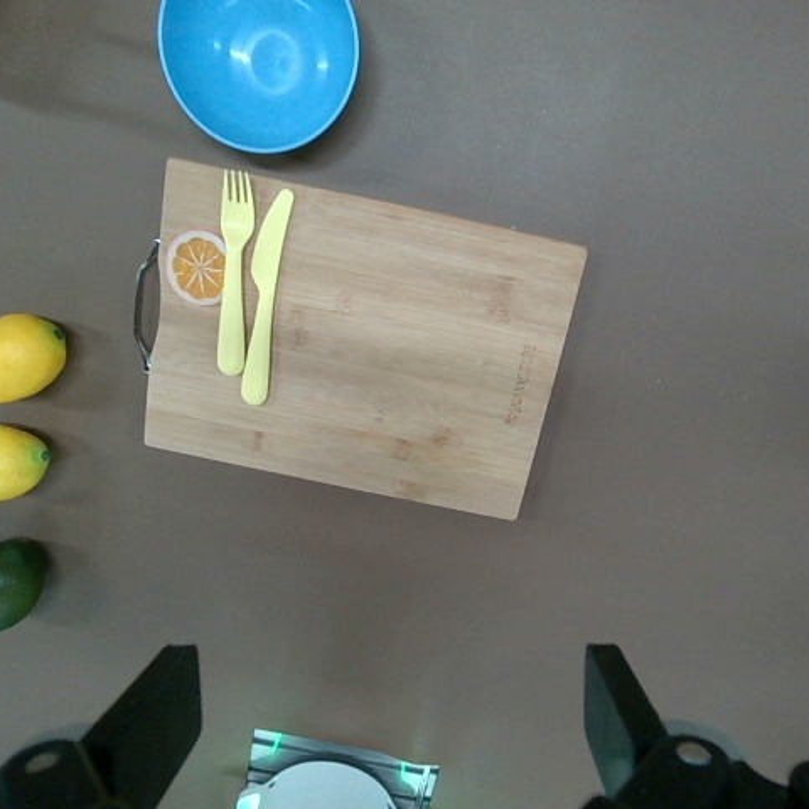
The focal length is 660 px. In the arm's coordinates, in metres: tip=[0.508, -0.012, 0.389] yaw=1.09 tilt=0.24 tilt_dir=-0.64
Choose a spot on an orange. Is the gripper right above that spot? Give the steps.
Orange: at (196, 251)
Going straight down, the gripper lands at: (439, 337)
Offset right in the image ≈ -0.188 m
Offset up in the image ≈ 0.071 m
Image right, in the arm's axes = (cos(yaw), sin(yaw)) = (cos(1.09), sin(1.09)) = (0.462, 0.887)
Image up, in the arm's axes = (-sin(yaw), cos(yaw)) = (-0.887, 0.462)
Move = offset right × image right + offset up × image up = -0.188 × (0.462, 0.887) + 0.071 × (-0.887, 0.462) = (-0.150, -0.134) m
Target = tip + move = (0.508, -0.012) + (-0.150, -0.134) = (0.358, -0.146) m
Length of the move = √((-0.150)² + (-0.134)²) = 0.201 m
Lined up (within 0.02 m)? 0.201 ≥ 0.02, so no
